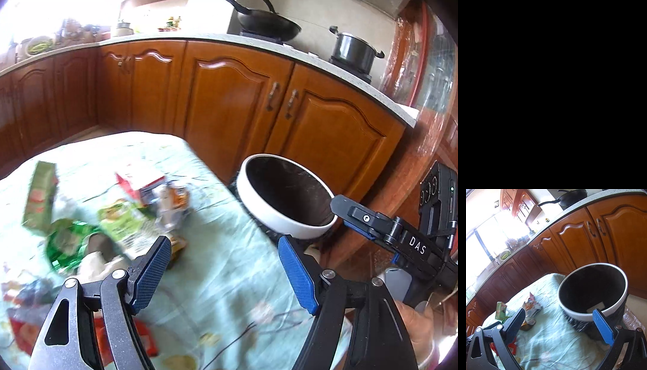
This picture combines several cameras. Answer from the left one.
Please give distance of the foil packet at 173,202 from the pale green tablecloth at 226,291. (Unit: centimeters) Round it.
=> The pale green tablecloth at 226,291 lies at a distance from the foil packet at 173,202 of about 12 centimetres.
Please give distance of pixel 82,181 from pixel 88,250. (Unit: centimeters) Round it.
=> Pixel 88,250 lies at a distance from pixel 82,181 of about 18 centimetres.
Please give distance of pixel 311,140 from pixel 260,89. (Unit: centimeters) Round it.
=> Pixel 260,89 lies at a distance from pixel 311,140 of about 26 centimetres.
Please give distance of pixel 205,92 from pixel 99,219. (Unit: centimeters) Round it.
=> Pixel 99,219 lies at a distance from pixel 205,92 of about 66 centimetres.
Compare the depth of the pale green tablecloth at 226,291 and the foil packet at 173,202; which is closer to the camera?
=> In the comparison between the pale green tablecloth at 226,291 and the foil packet at 173,202, the closer to the camera is the pale green tablecloth.
Of pixel 311,140 and pixel 345,84, which sits deeper in the scene?
=> Of the two, pixel 311,140 and pixel 345,84, the farther is pixel 311,140.
How far back from the lens is pixel 205,92? (Unit: centimeters) Round it.
=> The range from the camera to pixel 205,92 is 69 centimetres.
Would pixel 260,89 be more than 100 centimetres from the camera in this shot?
=> no
